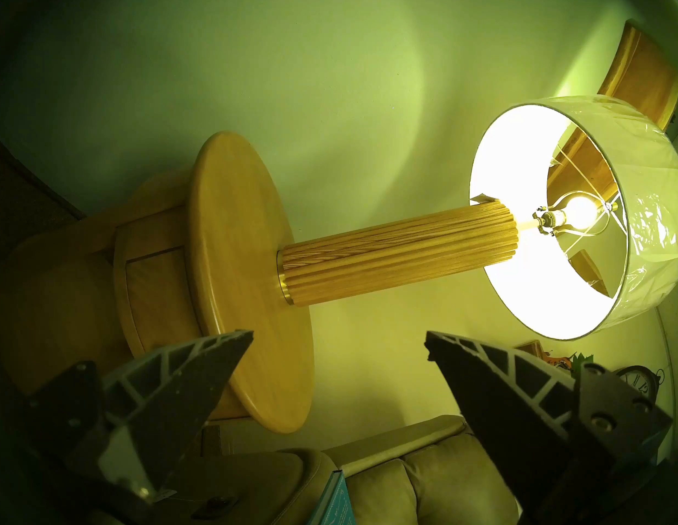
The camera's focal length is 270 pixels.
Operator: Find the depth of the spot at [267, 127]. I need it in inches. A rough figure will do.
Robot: 23 in or so.
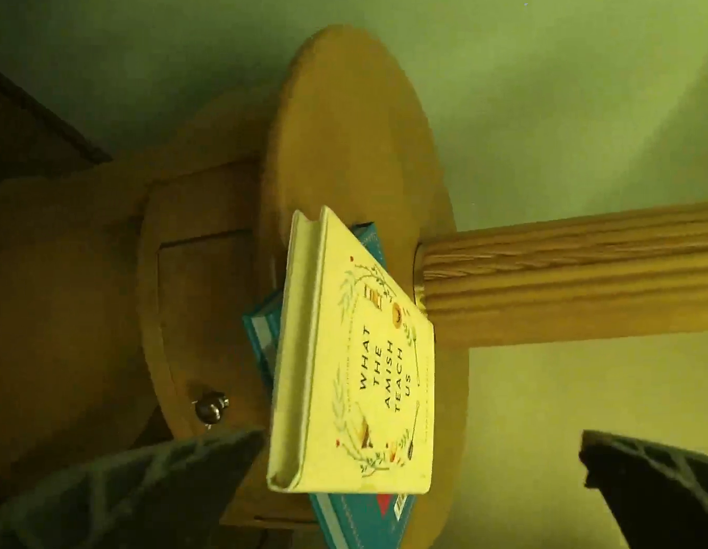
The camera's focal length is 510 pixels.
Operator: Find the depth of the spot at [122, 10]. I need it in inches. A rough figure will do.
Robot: 25 in or so.
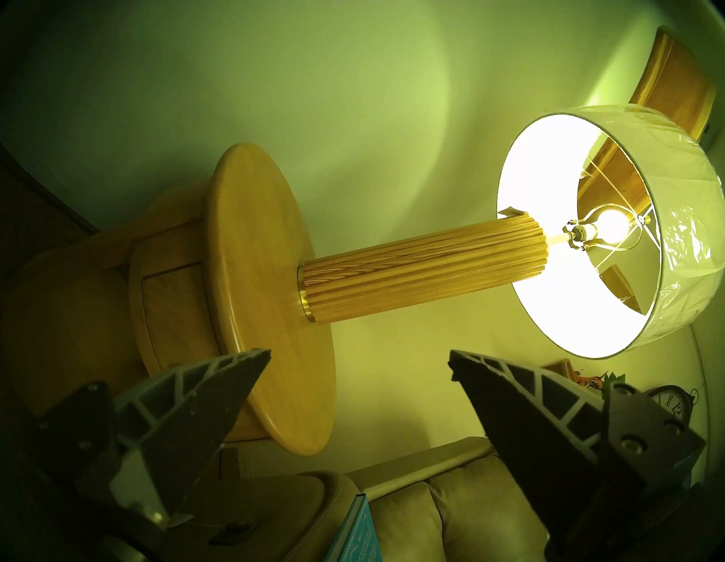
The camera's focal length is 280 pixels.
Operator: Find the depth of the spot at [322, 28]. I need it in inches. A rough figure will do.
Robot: 15 in or so.
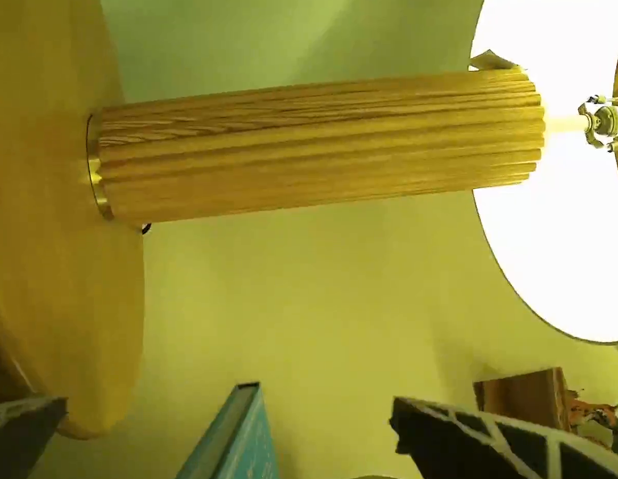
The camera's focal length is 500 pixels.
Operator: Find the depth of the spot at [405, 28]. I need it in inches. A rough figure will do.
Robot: 35 in or so.
